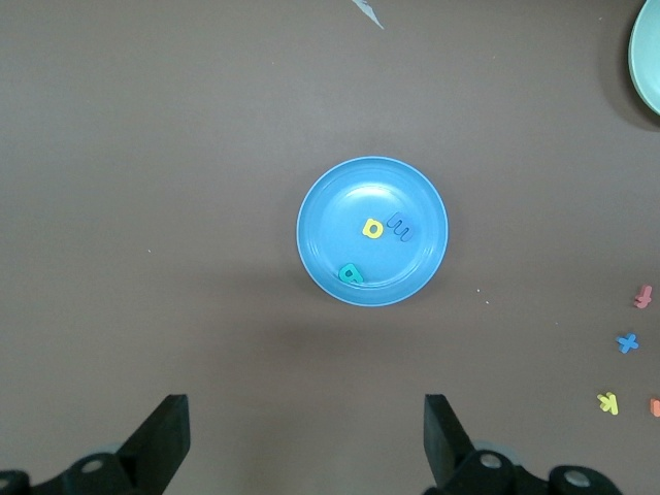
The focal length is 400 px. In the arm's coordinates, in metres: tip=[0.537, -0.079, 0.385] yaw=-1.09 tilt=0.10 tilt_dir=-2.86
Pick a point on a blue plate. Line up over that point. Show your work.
Blue plate: at (372, 219)
Going straight down, the gripper lands at: (331, 245)
Error right in the image ≈ 0.056 m
Error up in the image ≈ 0.034 m
Image right, in the arm's axes = (cos(yaw), sin(yaw)) = (cos(-1.09), sin(-1.09)) = (0.462, -0.887)
Image up, in the arm's axes = (-sin(yaw), cos(yaw)) = (0.887, 0.462)
Move = error right × image right + error up × image up = 0.056 × (0.462, -0.887) + 0.034 × (0.887, 0.462) = (0.056, -0.034) m
Goal = tip + move = (0.537, -0.079) + (0.056, -0.034) = (0.593, -0.113) m
Distance to move = √(0.056² + (-0.034)²) = 0.066 m
Lined up before moving (within 0.02 m)? 0.066 ≥ 0.02, so no
